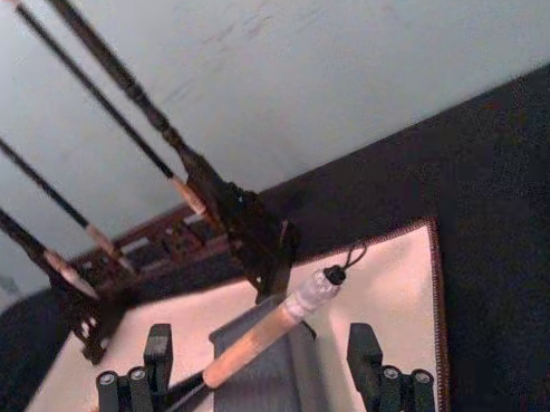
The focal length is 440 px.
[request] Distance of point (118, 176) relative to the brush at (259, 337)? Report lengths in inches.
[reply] Roughly 16.9 in.
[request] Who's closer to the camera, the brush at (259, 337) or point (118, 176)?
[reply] The brush at (259, 337).
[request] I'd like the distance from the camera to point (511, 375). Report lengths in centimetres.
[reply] Roughly 22.8 cm.
